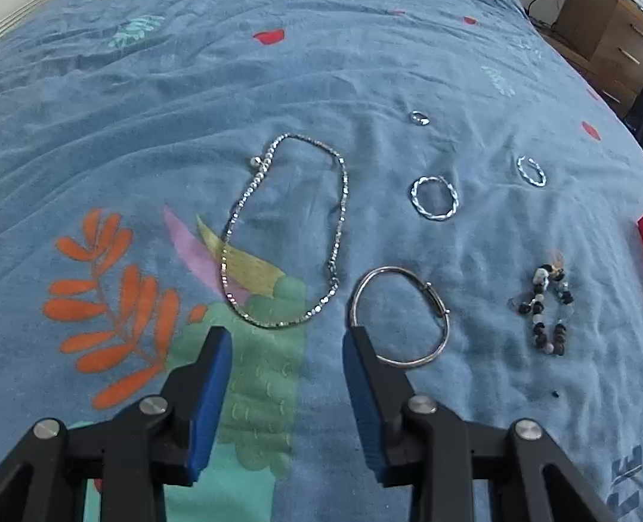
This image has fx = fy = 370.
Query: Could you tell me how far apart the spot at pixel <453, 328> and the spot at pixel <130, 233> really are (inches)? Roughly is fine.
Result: 9 inches or so.
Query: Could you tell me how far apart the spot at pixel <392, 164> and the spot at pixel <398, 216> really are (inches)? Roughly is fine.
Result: 2 inches or so.
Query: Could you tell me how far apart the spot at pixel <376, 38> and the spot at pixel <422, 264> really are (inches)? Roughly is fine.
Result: 14 inches or so.
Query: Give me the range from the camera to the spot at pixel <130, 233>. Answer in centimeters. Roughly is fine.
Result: About 22 centimeters from the camera.
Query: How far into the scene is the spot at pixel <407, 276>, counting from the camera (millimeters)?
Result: 247 millimeters.
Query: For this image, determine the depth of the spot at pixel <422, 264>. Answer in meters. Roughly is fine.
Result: 0.25 meters.
